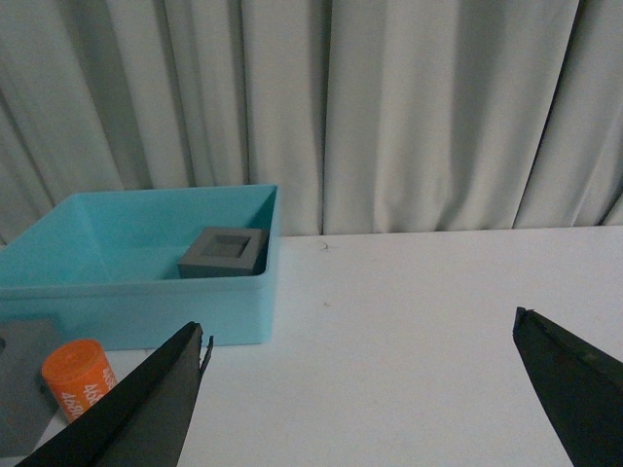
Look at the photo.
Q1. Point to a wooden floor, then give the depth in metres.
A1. not in the image

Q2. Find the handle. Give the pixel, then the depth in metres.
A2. not in frame

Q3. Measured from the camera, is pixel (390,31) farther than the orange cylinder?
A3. yep

